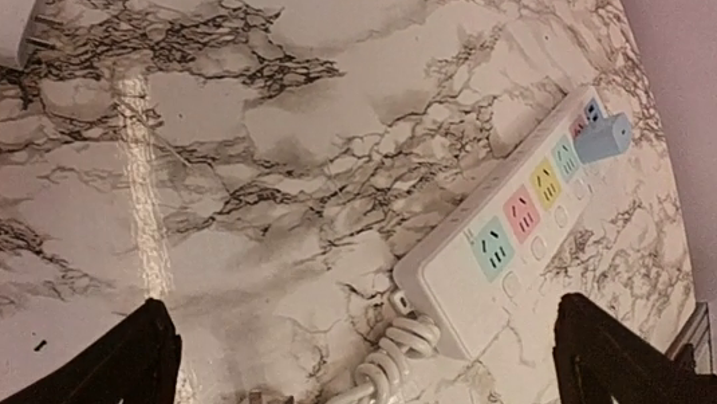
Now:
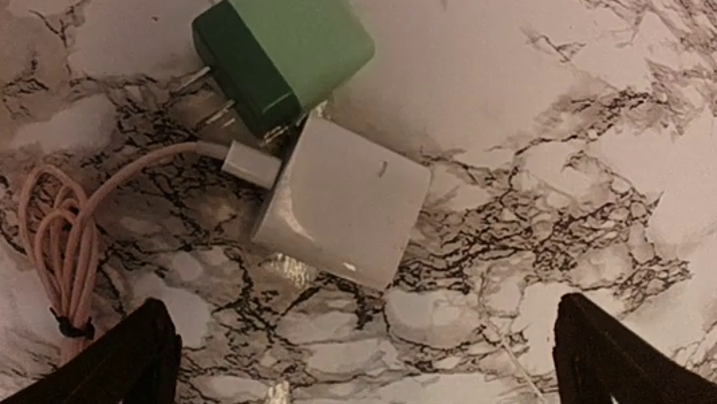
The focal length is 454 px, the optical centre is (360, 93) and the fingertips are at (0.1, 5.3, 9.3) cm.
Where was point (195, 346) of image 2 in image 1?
out of view
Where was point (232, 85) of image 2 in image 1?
out of view
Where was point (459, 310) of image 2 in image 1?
[94, 92]
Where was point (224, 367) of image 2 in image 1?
out of view
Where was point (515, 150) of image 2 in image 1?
out of view
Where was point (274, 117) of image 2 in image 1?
out of view
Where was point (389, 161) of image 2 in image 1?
out of view
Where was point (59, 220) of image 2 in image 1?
out of view
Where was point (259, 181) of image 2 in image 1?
out of view
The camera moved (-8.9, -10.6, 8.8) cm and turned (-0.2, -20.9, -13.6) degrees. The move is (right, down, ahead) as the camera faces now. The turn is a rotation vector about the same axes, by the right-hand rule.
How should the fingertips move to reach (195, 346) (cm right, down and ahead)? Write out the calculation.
Match in image 1: out of view, so can't triangulate
Depth ~ 12.7 cm
Right of the camera ~ -5.5 cm
Down from the camera ~ 8.3 cm
From the fingertips = (right, down, depth) - fingertips = (-5.5, 8.3, 12.7) - (0.1, 5.3, 9.3) = (-5.6, 3.0, 3.4) cm
If I closed now, would that point be between the fingertips? no
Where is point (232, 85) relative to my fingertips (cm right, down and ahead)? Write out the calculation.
Match in image 1: out of view, so can't triangulate
Depth ~ 12.8 cm
Right of the camera = (x - centre x) * depth / focal length = (232 - 360) * 12.8 / 454 = -3.6 cm
Down from the camera = (y - centre y) * depth / focal length = (85 - 93) * 12.8 / 454 = -0.2 cm
From the fingertips = (right, down, depth) - fingertips = (-3.6, -0.2, 12.8) - (0.1, 5.3, 9.3) = (-3.7, -5.5, 3.5) cm
If I closed now, would that point be between the fingertips? no
